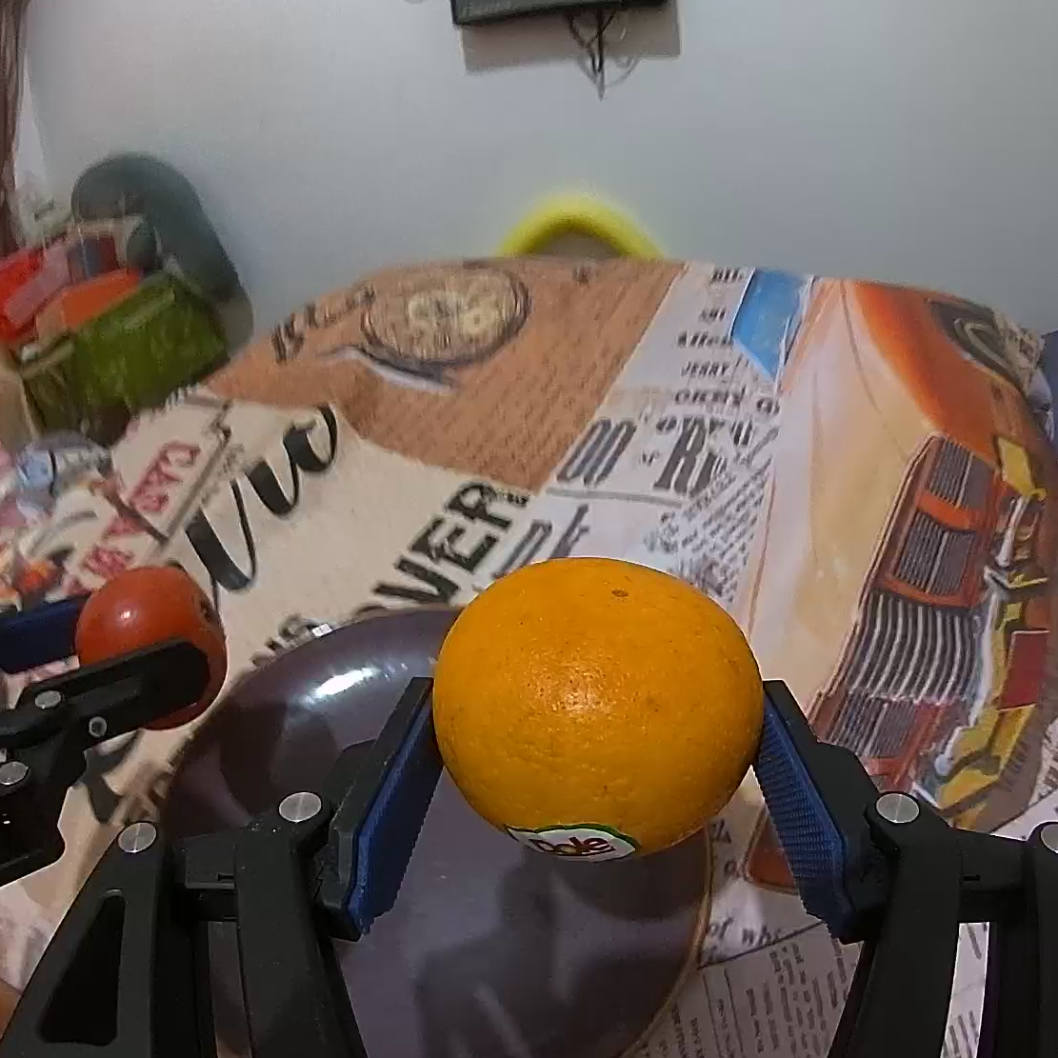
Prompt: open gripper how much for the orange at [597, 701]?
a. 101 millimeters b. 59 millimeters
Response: b

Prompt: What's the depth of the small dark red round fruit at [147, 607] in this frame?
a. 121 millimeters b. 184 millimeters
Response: a

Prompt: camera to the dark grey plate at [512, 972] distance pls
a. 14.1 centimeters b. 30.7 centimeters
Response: a

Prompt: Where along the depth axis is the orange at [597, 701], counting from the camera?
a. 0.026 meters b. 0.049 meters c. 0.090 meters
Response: c

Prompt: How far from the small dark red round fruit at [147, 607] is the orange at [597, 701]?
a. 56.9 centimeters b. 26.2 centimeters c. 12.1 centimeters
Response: c

